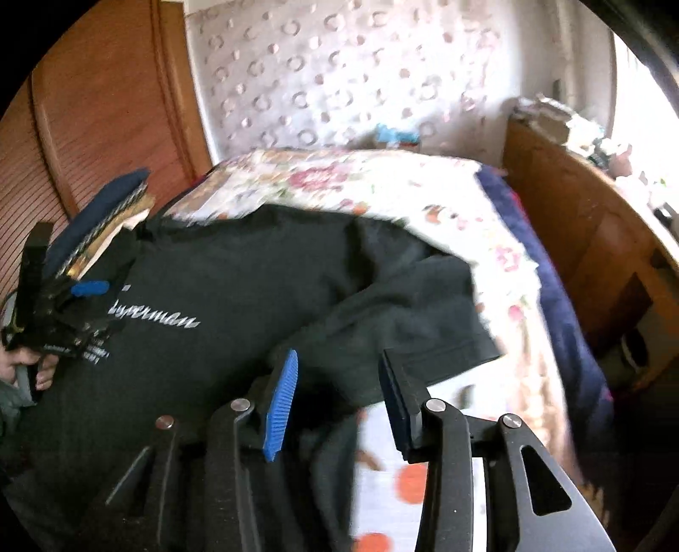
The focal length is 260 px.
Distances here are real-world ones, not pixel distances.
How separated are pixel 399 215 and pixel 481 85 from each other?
1.52m

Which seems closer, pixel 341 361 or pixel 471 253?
pixel 341 361

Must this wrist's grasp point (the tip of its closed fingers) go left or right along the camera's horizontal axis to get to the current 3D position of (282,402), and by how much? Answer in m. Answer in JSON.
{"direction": "left", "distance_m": 0.021}

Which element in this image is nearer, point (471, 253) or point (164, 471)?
point (164, 471)

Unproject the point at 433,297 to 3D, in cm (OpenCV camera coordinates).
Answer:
(7.8, 0.7, 20.8)

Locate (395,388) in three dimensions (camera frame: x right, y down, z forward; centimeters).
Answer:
(2.0, 3.5, 8.7)

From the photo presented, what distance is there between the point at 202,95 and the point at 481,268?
2.30 m

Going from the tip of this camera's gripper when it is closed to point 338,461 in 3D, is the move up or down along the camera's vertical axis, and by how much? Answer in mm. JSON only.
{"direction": "down", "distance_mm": 66}

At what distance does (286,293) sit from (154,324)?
0.15 meters

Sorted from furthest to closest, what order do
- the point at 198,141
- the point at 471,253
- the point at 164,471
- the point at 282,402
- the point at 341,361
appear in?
1. the point at 198,141
2. the point at 471,253
3. the point at 341,361
4. the point at 282,402
5. the point at 164,471

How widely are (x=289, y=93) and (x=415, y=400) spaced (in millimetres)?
2092

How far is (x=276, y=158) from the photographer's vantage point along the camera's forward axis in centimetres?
122.6

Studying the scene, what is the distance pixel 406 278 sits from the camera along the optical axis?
0.683 ft

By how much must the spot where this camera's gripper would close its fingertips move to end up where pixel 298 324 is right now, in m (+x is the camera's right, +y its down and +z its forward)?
(-0.035, -0.007, 0.084)

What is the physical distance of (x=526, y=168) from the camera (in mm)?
1269

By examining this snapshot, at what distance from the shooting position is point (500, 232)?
0.71 m

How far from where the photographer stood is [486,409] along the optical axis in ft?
0.49

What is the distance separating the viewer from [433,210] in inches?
28.71

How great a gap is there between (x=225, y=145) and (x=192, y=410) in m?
2.30

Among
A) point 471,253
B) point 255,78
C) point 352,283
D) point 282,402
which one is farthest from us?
point 255,78

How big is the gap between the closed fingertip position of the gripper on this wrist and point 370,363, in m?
0.04

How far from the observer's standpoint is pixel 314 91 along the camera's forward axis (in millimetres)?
1498

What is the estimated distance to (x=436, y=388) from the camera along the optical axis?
0.17m

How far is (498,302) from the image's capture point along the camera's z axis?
20.06 inches

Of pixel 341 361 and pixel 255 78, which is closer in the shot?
pixel 341 361

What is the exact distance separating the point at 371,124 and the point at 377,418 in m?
1.98

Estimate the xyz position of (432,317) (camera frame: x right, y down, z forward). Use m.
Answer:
(0.073, 0.023, 0.199)
